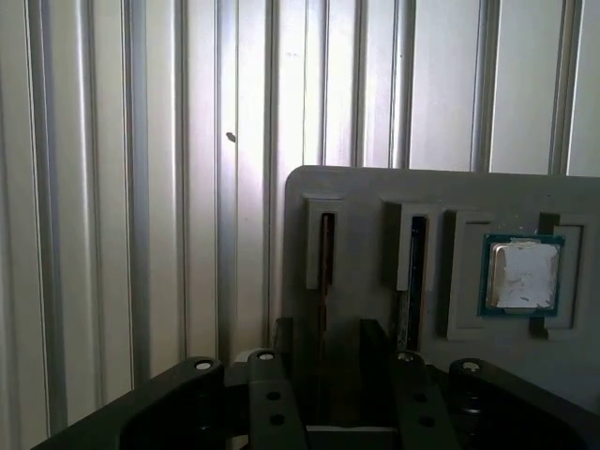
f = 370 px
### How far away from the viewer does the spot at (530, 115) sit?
The spot at (530, 115) lies at roughly 6.8 inches from the camera.

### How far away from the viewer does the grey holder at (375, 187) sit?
The grey holder at (375, 187) lies at roughly 6.4 inches from the camera.

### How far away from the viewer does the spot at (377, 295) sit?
The spot at (377, 295) lies at roughly 6.6 inches from the camera.

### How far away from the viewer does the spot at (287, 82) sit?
The spot at (287, 82) lies at roughly 6.5 inches from the camera.

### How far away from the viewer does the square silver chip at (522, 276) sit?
The square silver chip at (522, 276) lies at roughly 6.3 inches from the camera.

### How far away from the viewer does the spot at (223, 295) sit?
The spot at (223, 295) lies at roughly 6.8 inches from the camera.

